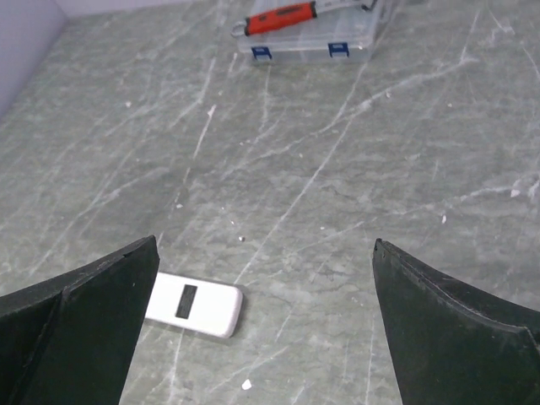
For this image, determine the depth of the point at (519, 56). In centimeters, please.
43.9 cm
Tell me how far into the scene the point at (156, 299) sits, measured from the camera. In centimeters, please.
42.4 cm
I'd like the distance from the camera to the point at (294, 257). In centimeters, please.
41.4 cm
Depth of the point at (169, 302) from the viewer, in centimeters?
41.7 cm
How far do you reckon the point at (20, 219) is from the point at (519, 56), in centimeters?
75.5 cm
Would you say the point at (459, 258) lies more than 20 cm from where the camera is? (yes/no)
Yes
